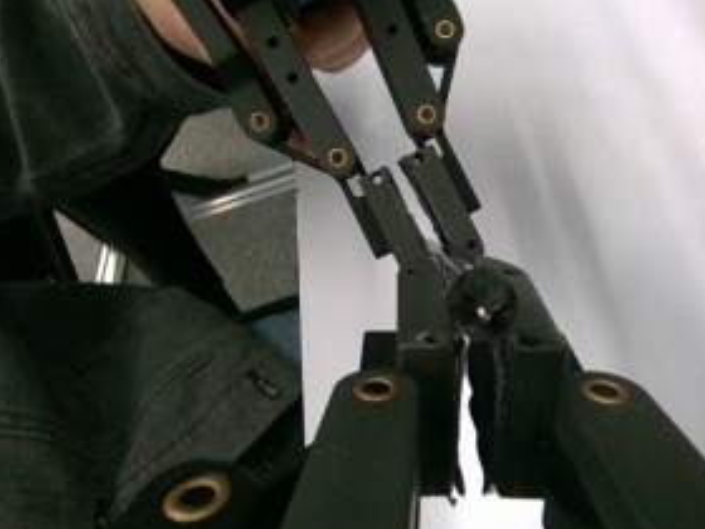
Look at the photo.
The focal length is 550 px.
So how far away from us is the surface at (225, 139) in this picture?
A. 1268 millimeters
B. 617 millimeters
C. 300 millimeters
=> A. 1268 millimeters
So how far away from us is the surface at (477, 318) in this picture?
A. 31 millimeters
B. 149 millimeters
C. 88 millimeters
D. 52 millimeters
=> C. 88 millimeters
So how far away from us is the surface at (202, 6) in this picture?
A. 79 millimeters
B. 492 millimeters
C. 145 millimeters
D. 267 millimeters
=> C. 145 millimeters
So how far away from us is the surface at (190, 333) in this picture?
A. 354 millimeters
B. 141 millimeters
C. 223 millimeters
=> A. 354 millimeters
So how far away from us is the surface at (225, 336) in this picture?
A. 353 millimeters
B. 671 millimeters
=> A. 353 millimeters
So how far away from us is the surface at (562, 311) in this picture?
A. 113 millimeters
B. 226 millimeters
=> B. 226 millimeters
